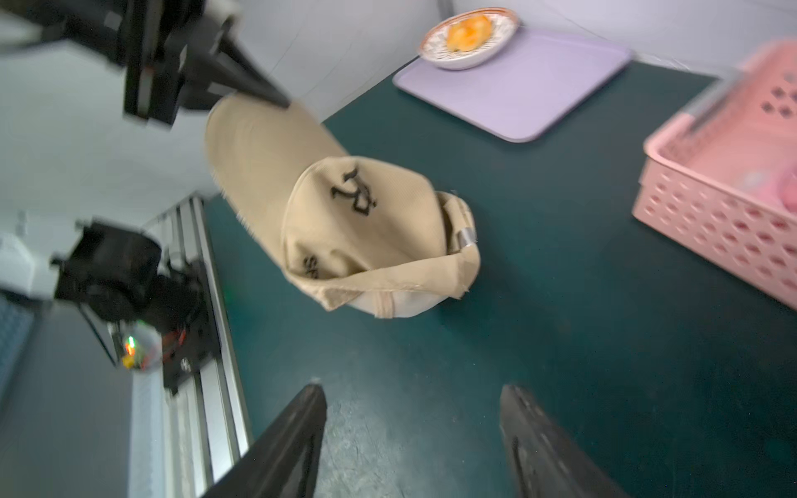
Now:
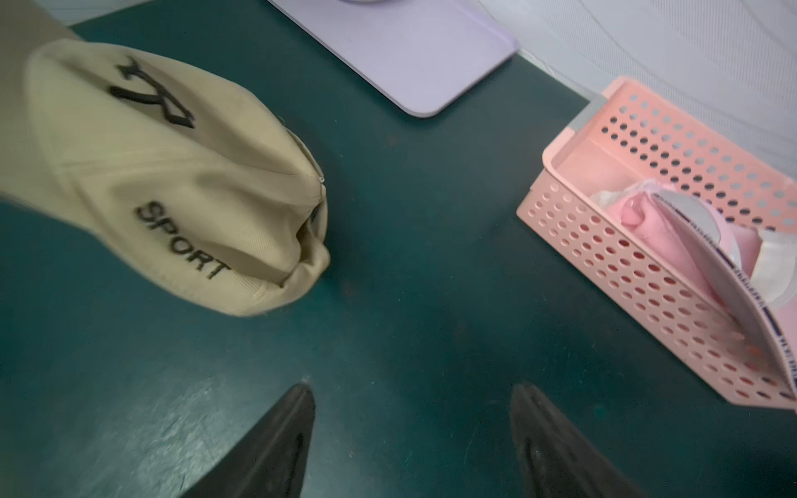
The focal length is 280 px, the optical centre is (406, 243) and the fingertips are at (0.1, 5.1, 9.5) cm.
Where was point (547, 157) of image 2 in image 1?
[651, 146]
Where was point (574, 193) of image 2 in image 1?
[695, 178]
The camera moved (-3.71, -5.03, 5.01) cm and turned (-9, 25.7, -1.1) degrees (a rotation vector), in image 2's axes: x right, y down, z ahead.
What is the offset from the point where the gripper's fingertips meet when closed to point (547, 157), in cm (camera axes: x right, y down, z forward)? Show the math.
In image 1: (651, 146)
Lens distortion: small
Corrected for the turn = (651, 146) rotated by (9, -25.7, 1.1) degrees = (493, 125)
Shift in x = 493 − 547 = -54 px
Pixels from centre = 493 − 406 = 87 px
Depth = (focal length × move right − pixels from centre × move ahead) ÷ shift = (280 × (-3.71) − 87 × 5.01) ÷ (-54) = (-1038.8 − 435.87) ÷ (-54) = -1474.67 ÷ (-54) = 27.3 cm
Right of the camera ≈ 13.7 cm
Down from the camera ≈ -7.8 cm
Offset = (right, down, depth) − fingertips = (13.7, -7.8, 27.3) − (0.1, 5.1, 9.5) = (13.6, -12.9, 17.8) cm
Between the fingers? no
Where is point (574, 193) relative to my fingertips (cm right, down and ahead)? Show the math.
In image 1: (695, 178)
Lens distortion: small
Corrected for the turn = (695, 178) rotated by (9, -25.7, 1.1) degrees = (516, 157)
Shift in x = 516 − 574 = -58 px
Pixels from centre = 516 − 406 = 110 px
Depth = (focal length × move right − pixels from centre × move ahead) ÷ shift = (280 × (-3.71) − 110 × 5.01) ÷ (-58) = (-1038.8 − 551.1) ÷ (-58) = -1589.9 ÷ (-58) = 27.4 cm
Right of the camera ≈ 16.4 cm
Down from the camera ≈ -4.5 cm
Offset = (right, down, depth) − fingertips = (16.4, -4.5, 27.4) − (0.1, 5.1, 9.5) = (16.3, -9.6, 17.9) cm
Between the fingers? no
